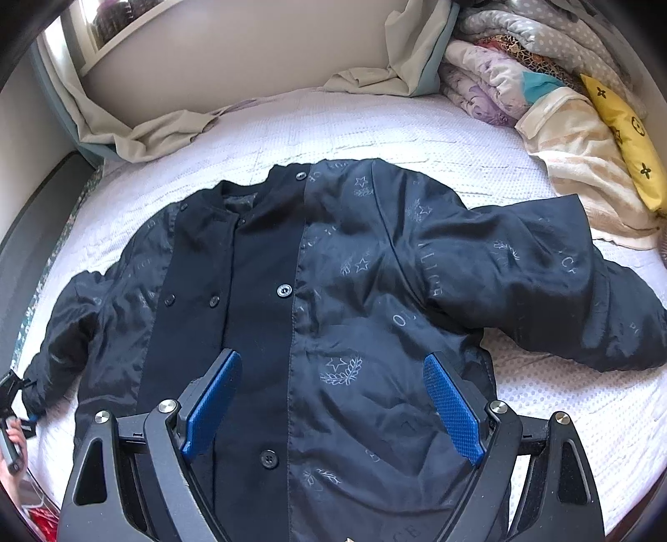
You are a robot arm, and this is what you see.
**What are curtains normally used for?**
They are used to cover a window to block light or give privacy.

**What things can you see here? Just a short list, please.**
Jacket, bed, folded bedding, yellow pillow, curtains, gripper jaws.

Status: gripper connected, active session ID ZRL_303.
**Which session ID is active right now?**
The active session ID is ZRL_303.

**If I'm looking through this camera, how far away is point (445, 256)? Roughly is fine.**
197 millimeters

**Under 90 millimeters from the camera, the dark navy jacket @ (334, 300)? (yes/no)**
no

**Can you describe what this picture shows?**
A dark jacket with a button front is spread out on a bed with a white cover, with gripper jaws with blue pads in the foreground and folded bedding in the corner.

